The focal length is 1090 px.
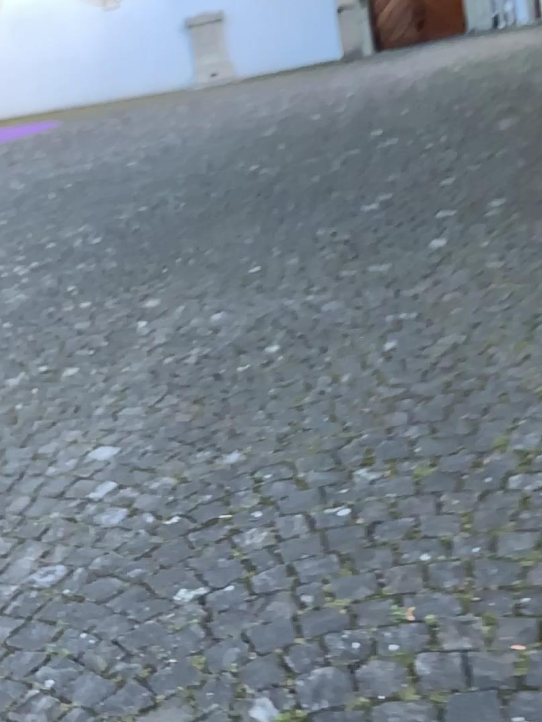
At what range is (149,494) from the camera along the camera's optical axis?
2.96 meters

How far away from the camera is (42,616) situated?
247 cm

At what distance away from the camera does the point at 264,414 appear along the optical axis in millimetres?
3362

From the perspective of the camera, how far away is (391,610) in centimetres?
221

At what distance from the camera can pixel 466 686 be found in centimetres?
195

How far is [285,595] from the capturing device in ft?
7.69

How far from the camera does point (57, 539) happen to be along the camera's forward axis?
111 inches

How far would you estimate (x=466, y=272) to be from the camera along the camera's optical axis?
440 cm

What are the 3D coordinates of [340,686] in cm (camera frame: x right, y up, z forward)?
(12, -59, 202)

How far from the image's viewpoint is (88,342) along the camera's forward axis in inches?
176

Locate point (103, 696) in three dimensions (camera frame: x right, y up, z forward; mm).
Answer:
(-325, -648, 2130)

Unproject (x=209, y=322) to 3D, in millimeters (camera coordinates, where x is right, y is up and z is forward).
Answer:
(-252, 155, 4433)
